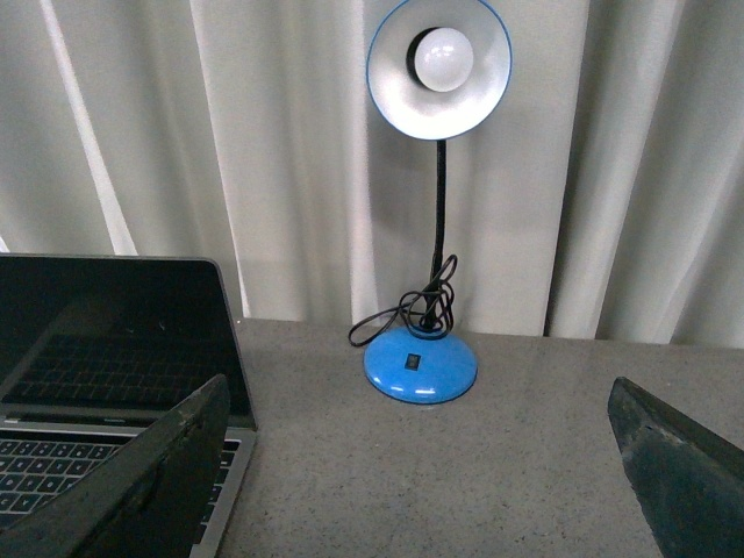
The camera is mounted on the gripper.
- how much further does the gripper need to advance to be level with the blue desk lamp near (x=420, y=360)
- 34.9 centimetres.
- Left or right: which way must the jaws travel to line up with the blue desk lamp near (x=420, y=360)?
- Right.
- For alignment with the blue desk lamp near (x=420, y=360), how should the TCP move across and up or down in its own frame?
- Right 4.6 centimetres, down 27.8 centimetres.
